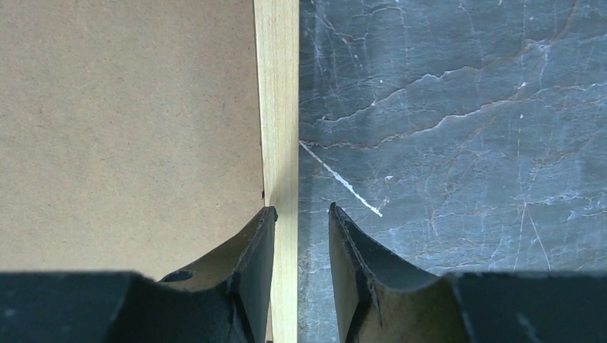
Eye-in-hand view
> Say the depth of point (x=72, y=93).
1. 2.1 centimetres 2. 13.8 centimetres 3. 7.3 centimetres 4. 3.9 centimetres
2
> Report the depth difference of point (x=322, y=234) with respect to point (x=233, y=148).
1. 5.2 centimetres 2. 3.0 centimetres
2
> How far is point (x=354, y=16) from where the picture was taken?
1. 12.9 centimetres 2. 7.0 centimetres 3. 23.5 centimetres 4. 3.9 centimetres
1
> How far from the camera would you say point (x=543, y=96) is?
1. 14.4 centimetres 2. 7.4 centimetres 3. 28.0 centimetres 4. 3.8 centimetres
1
